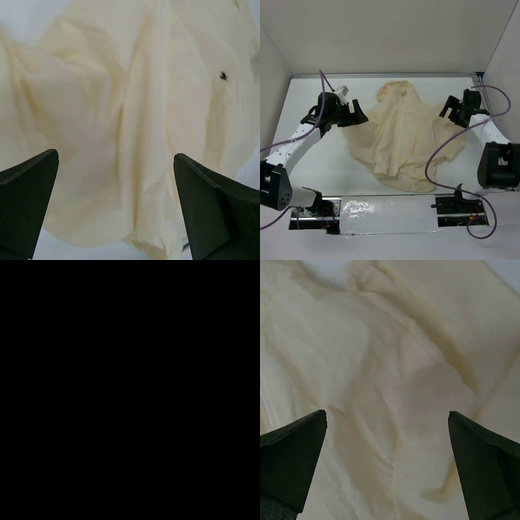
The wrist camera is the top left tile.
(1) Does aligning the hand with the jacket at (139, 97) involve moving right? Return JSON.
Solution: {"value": true}
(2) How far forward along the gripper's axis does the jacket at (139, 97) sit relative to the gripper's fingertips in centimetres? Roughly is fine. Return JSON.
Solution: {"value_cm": 18}
